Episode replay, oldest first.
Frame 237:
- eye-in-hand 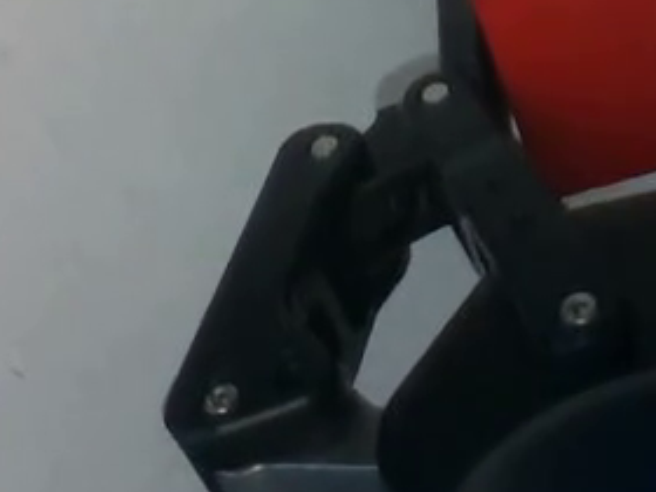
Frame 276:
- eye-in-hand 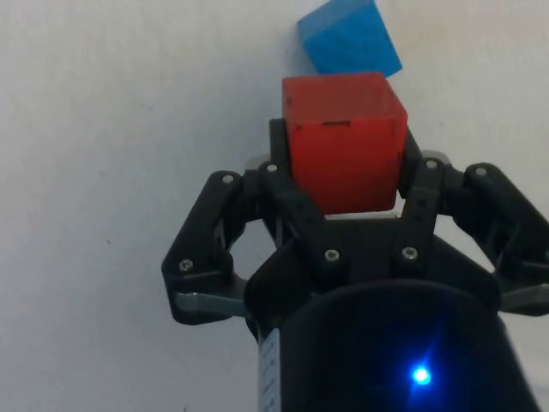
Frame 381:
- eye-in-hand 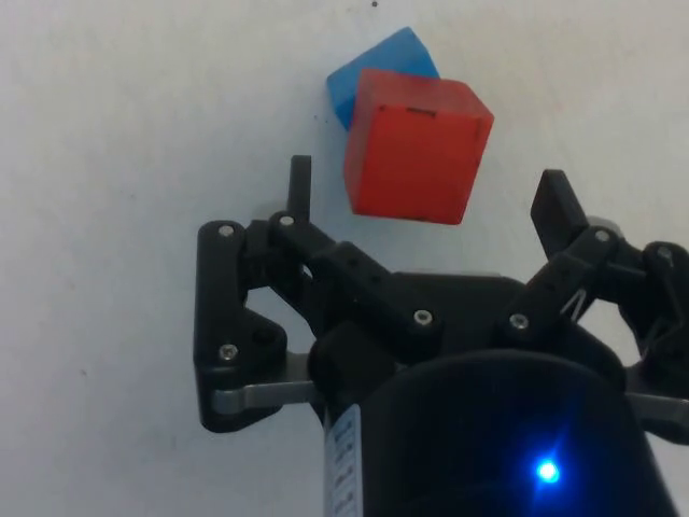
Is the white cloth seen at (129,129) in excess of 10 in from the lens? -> Yes
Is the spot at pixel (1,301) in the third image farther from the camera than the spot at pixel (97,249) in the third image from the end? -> No
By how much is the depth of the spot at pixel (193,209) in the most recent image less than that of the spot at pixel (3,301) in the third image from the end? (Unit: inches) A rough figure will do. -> 6 in
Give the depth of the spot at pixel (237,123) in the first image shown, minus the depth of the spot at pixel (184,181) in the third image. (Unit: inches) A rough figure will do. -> 4 in
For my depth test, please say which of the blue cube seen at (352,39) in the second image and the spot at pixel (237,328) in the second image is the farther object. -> The spot at pixel (237,328) in the second image
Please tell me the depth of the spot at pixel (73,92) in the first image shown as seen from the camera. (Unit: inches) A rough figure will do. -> 18 in
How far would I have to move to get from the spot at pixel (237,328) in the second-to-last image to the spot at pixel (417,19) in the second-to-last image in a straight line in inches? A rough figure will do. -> 13 in
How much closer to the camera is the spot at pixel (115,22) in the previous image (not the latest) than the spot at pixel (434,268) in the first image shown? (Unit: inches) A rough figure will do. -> 5 in
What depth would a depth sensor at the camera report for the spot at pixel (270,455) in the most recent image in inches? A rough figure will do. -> 19 in
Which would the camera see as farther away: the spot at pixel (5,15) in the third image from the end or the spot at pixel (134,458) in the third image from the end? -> The spot at pixel (134,458) in the third image from the end
